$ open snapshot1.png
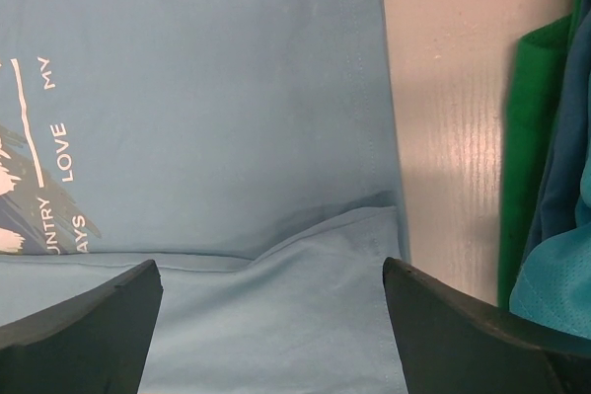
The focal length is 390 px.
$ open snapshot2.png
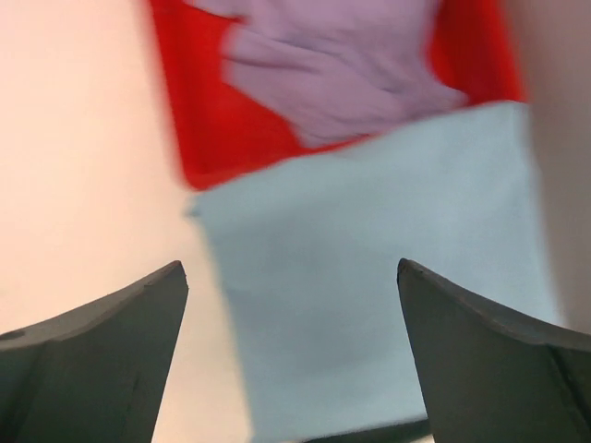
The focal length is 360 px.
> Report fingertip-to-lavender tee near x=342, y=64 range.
25.6cm
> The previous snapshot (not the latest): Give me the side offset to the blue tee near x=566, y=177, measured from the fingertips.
right by 12.3cm
